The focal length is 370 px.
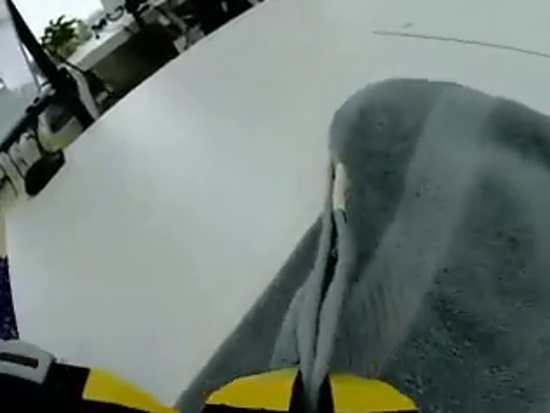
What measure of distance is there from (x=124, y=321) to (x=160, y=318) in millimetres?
39

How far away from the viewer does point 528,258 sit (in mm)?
162

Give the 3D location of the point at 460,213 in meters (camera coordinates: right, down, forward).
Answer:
(0.106, 0.005, 0.192)

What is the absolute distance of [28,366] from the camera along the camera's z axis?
0.139 m

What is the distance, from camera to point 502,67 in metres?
0.294

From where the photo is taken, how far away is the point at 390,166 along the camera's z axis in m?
0.223

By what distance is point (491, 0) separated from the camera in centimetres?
40.0

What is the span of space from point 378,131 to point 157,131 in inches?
13.75

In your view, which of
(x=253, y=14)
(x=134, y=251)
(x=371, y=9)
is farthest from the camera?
(x=253, y=14)

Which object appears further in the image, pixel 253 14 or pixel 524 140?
pixel 253 14

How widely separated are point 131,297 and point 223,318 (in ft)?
0.320

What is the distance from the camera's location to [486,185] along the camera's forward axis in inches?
7.49

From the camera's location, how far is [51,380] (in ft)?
0.450

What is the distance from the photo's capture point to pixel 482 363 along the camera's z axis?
0.143 metres

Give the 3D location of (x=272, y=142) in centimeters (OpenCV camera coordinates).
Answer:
(-0.3, -6.2, 35.1)

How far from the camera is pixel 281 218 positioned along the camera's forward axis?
27.5 centimetres

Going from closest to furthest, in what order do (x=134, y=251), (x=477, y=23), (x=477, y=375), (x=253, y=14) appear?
(x=477, y=375) → (x=134, y=251) → (x=477, y=23) → (x=253, y=14)

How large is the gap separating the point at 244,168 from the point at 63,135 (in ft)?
7.057

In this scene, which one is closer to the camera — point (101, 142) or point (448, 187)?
point (448, 187)

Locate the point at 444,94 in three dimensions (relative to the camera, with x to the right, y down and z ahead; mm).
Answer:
(115, -76, 223)

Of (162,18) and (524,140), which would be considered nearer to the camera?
(524,140)

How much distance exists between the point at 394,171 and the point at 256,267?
0.369 feet

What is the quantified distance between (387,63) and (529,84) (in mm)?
162
